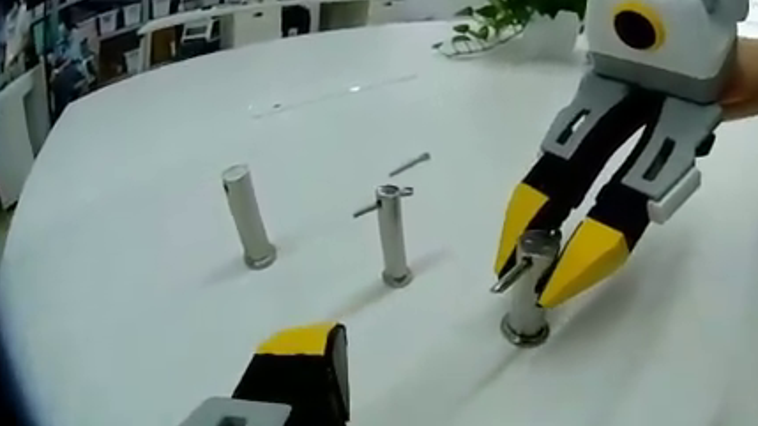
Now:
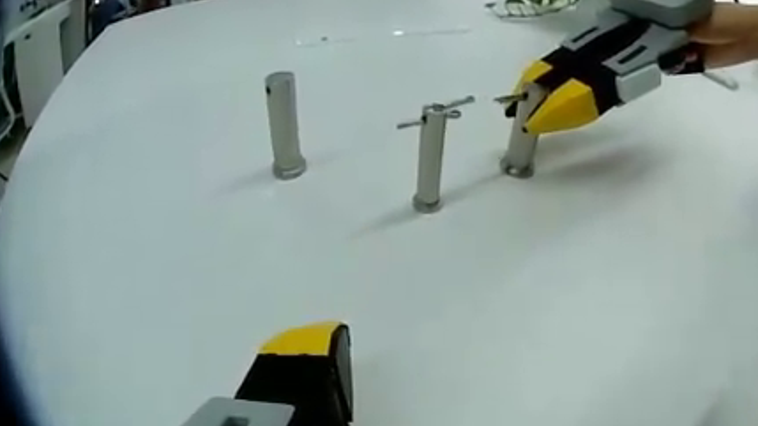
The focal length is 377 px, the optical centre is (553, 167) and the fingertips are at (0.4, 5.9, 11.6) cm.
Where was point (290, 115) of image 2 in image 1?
[251, 209]
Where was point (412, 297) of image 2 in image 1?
[396, 376]
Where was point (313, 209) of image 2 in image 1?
[287, 295]
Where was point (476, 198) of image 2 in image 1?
[443, 266]
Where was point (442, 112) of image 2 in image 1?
[395, 193]
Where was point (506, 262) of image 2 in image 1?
[480, 328]
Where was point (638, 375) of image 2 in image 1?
[630, 415]
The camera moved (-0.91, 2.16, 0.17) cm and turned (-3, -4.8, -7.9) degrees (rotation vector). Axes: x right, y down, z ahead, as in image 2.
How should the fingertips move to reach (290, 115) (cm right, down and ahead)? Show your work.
In image 1: (251, 209)
Lens distortion: too large to triangulate
Depth ≈ 18.4 cm
Right of the camera ≈ -15.8 cm
Down from the camera ≈ -3.1 cm
Offset = (right, down, depth) - fingertips = (-15.8, -3.1, 18.4) - (0.4, 5.9, 11.6) = (-16.2, -9.0, 6.8) cm
Between the fingers? no
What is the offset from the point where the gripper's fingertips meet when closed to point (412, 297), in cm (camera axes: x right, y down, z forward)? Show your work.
In image 1: (396, 376)
Lens distortion: too large to triangulate
Depth ≈ 16.0 cm
Right of the camera ≈ -6.6 cm
Down from the camera ≈ 6.1 cm
Offset = (right, down, depth) - fingertips = (-6.6, 6.1, 16.0) - (0.4, 5.9, 11.6) = (-7.0, 0.2, 4.4) cm
Between the fingers? no
